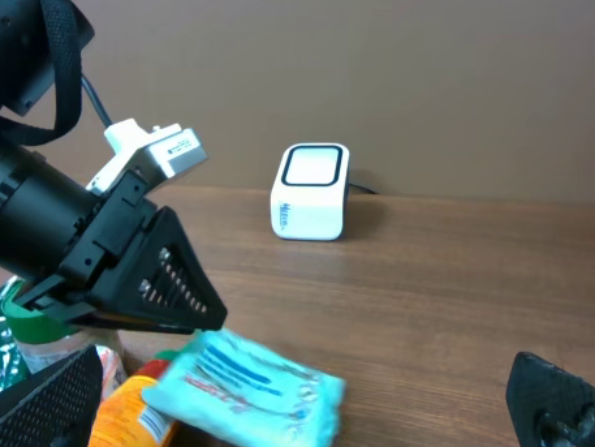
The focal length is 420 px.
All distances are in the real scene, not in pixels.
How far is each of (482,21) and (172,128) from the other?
418 millimetres

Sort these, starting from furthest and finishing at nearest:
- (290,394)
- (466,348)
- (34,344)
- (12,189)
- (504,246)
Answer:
(504,246) > (466,348) > (34,344) > (290,394) > (12,189)

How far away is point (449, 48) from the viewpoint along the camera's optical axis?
20.42 inches

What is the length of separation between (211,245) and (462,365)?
0.325m

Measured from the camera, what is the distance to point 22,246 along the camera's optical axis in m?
0.196

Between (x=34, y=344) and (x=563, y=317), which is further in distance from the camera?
(x=563, y=317)

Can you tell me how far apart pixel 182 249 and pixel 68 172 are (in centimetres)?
67.8

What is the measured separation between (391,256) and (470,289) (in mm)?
96

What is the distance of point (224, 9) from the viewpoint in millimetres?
576

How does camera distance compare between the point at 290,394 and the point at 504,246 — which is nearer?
the point at 290,394

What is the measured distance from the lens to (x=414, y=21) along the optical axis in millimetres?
516

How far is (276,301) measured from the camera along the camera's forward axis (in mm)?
422

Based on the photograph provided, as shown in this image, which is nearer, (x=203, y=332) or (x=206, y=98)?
(x=203, y=332)

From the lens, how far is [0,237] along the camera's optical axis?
0.193 metres

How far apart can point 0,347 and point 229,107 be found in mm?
424

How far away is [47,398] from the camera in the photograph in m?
0.077

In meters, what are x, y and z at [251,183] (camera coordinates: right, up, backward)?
(-0.074, 0.066, -0.693)

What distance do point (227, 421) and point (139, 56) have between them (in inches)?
22.77

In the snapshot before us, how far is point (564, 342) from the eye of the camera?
0.340 metres

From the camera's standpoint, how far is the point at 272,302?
42.0 centimetres

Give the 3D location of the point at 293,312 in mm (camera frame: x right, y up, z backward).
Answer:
(-4, -84, -405)

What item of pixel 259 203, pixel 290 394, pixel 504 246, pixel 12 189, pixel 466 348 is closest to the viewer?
pixel 12 189

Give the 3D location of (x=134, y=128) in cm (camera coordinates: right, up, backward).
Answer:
(-10.2, 6.0, -26.6)
